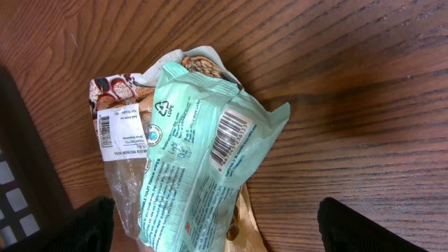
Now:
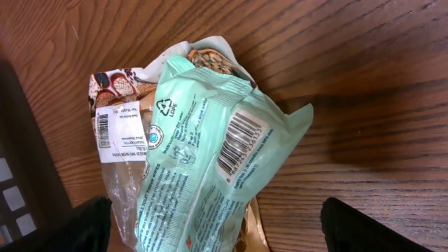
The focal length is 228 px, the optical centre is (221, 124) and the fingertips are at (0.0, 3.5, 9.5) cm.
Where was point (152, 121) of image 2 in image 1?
[152, 121]
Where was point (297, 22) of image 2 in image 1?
[276, 31]
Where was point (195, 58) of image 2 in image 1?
[188, 64]
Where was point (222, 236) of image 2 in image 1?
[216, 219]
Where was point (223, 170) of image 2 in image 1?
[215, 162]
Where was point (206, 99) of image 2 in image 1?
[199, 101]
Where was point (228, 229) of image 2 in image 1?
[222, 213]
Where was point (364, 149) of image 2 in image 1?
[337, 140]
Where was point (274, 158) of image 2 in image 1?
[258, 149]
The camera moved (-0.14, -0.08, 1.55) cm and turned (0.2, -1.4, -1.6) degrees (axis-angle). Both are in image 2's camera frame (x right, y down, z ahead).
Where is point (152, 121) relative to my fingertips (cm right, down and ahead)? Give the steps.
Match in image 1: (152, 121)
Lens distortion: small
With the camera's turn undone = (152, 121) rotated by (-0.2, 1.4, 1.6) degrees = (158, 120)
Disparity in x = 158 - 152 = 6 px, too small to triangulate
Estimated depth ≈ 12.0 cm
Right of the camera = (x - centre x) · depth / focal length = (152 - 221) · 12.0 / 228 = -3.6 cm
Down from the camera = (y - centre y) · depth / focal length = (121 - 124) · 12.0 / 228 = -0.2 cm
From the fingertips = (right, down, depth) - fingertips = (-3.6, -0.2, 12.0) - (0.0, 3.5, 9.5) = (-3.6, -3.7, 2.5) cm
Between the fingers? no
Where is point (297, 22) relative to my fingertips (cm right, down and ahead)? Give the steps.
Match in image 1: (276, 31)
Lens distortion: small
With the camera's turn undone = (276, 31) rotated by (-0.2, 1.4, 1.6) degrees = (284, 33)
Disparity in x = 284 - 297 = -13 px
Pixels from centre = 284 - 221 = 63 px
Depth = (focal length · move right - pixels from centre · move ahead) / disparity = (228 · (-0.14) - 63 · 1.55) / (-13) = (-31.92 - 97.65) / (-13) = -129.57 / (-13) = 10.0 cm
Right of the camera = (x - centre x) · depth / focal length = (297 - 221) · 10.0 / 228 = 3.3 cm
Down from the camera = (y - centre y) · depth / focal length = (22 - 124) · 10.0 / 228 = -4.5 cm
From the fingertips = (right, down, depth) - fingertips = (3.3, -4.5, 10.0) - (0.0, 3.5, 9.5) = (3.3, -8.0, 0.5) cm
Between the fingers? no
